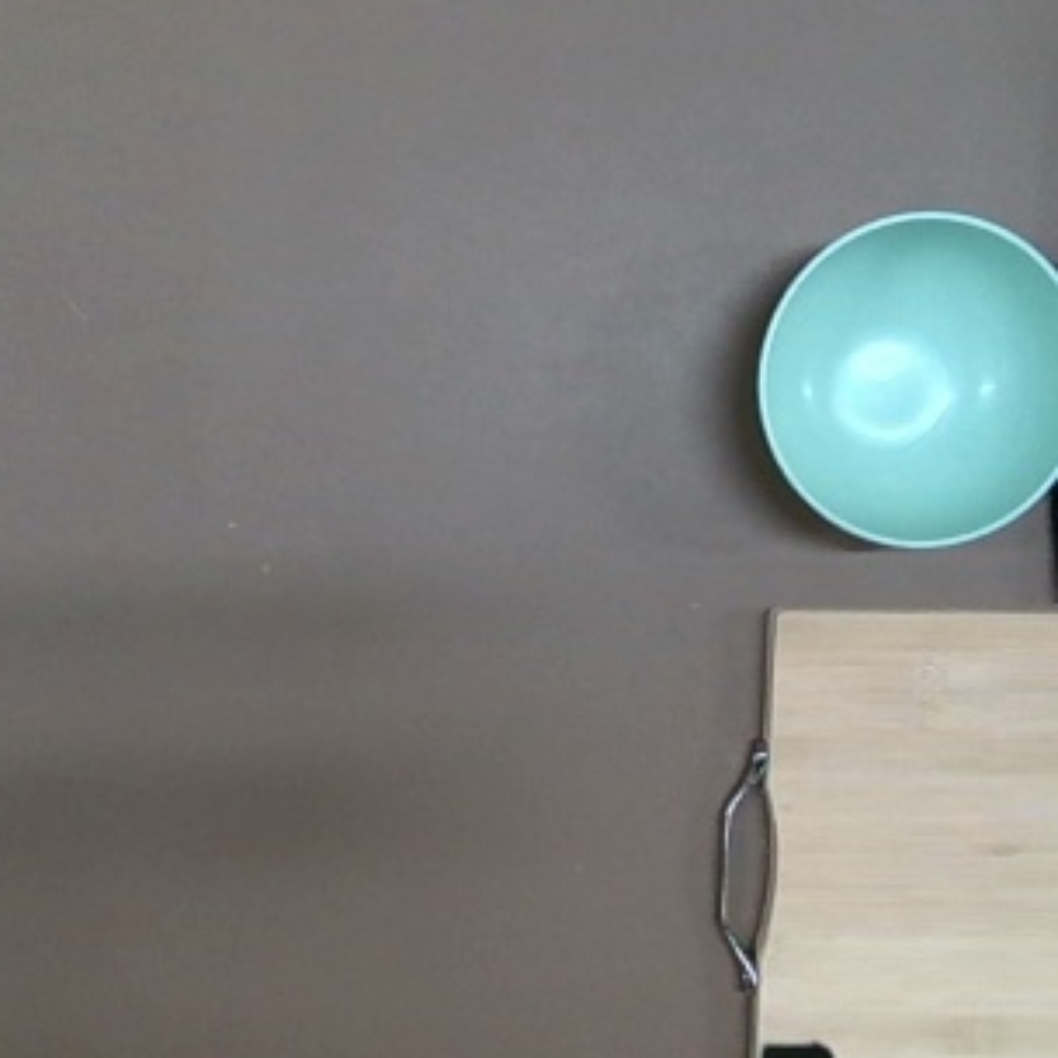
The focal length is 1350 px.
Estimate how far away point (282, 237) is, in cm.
58.5
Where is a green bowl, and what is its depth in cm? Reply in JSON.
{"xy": [924, 359], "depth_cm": 57.4}
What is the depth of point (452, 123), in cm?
57.8
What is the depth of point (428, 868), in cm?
61.5
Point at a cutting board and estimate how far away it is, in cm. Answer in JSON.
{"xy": [1031, 907], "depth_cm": 60.0}
